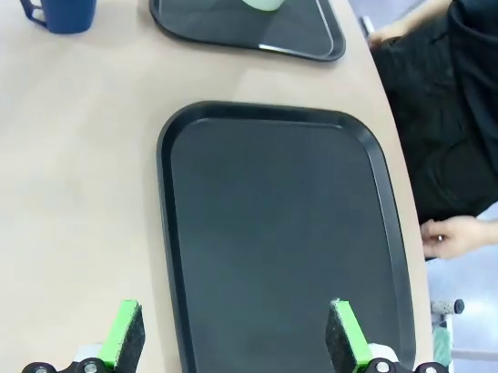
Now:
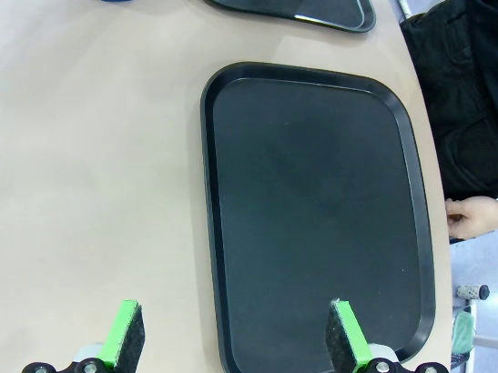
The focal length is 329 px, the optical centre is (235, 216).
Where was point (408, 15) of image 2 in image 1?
[372, 34]
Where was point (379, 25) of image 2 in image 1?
[348, 51]
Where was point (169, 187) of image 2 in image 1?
[126, 246]
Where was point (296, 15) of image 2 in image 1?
[260, 45]
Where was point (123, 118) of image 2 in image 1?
[73, 169]
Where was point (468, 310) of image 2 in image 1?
[444, 325]
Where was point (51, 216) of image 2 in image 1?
[2, 279]
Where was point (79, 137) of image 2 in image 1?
[27, 191]
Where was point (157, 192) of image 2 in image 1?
[113, 252]
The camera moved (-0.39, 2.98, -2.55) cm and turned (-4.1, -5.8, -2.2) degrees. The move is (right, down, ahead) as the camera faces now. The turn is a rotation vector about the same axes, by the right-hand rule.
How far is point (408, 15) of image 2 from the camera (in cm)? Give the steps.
Same point in image 1: (372, 34)
Lens distortion: too large to triangulate
Depth by eye ≈ 165.6 cm
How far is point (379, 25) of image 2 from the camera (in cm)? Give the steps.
Same point in image 1: (348, 51)
Lens distortion: too large to triangulate
Depth by eye ≈ 41.0 cm
